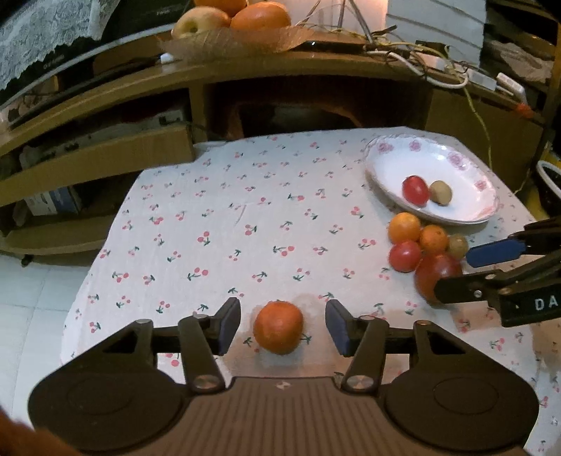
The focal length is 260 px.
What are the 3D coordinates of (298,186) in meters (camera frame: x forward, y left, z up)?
(0.294, -0.019, 0.065)

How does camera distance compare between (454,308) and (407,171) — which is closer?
(454,308)

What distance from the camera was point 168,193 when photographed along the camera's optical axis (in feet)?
0.959

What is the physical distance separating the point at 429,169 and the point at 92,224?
63.4 cm

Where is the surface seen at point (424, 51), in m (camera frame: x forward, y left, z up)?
(0.458, -0.363, 0.490)

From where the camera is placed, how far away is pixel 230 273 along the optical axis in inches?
8.49

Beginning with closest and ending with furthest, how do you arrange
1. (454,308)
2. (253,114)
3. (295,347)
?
(295,347), (454,308), (253,114)

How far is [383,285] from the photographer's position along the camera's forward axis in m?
0.205

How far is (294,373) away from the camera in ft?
0.520

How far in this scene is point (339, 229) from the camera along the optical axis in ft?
0.817

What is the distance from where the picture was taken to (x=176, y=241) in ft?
0.786

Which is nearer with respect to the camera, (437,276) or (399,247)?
(437,276)

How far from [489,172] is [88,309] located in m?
0.572

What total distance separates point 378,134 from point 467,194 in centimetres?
17.5

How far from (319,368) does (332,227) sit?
137mm

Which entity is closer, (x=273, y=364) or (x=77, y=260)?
(x=273, y=364)

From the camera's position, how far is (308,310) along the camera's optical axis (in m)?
0.192

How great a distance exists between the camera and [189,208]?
0.271m

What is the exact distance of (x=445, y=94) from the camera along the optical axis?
35.1 centimetres

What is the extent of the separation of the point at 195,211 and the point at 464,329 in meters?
0.284

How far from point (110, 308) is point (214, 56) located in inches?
12.46

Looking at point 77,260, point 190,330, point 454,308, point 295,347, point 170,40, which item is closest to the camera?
point 190,330

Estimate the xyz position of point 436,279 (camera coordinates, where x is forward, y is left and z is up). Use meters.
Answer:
(0.171, -0.116, -0.028)
